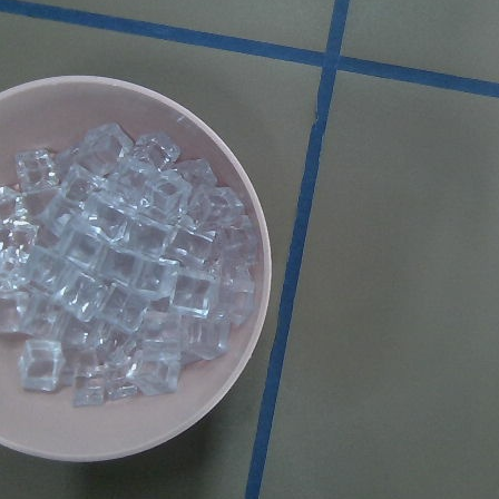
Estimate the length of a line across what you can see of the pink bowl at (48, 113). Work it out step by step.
Actual span ≈ 19.7 cm
Edge pixels: (108, 79), (108, 458)
Span in pixels = 458 - 79 = 379 px
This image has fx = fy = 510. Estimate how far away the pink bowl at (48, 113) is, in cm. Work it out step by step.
Distance = focal length * actual span / span in pixels = 510 * 19.7 / 379 = 26.5 cm
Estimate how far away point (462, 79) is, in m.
0.362
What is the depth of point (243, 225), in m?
0.309
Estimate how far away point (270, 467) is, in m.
0.366
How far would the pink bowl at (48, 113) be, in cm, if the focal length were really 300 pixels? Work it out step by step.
Distance = focal length * actual span / span in pixels = 300 * 19.7 / 379 = 15.6 cm
